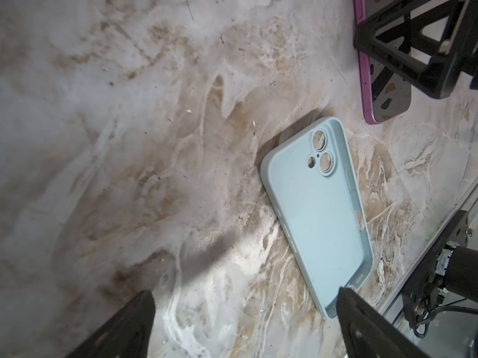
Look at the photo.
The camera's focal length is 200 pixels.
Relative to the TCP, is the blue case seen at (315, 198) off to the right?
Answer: yes
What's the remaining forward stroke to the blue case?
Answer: approximately 7.5 cm
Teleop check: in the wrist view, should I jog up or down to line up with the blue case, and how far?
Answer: 1.1 cm up
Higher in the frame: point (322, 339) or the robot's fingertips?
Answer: the robot's fingertips
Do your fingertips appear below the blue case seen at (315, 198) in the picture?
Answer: yes
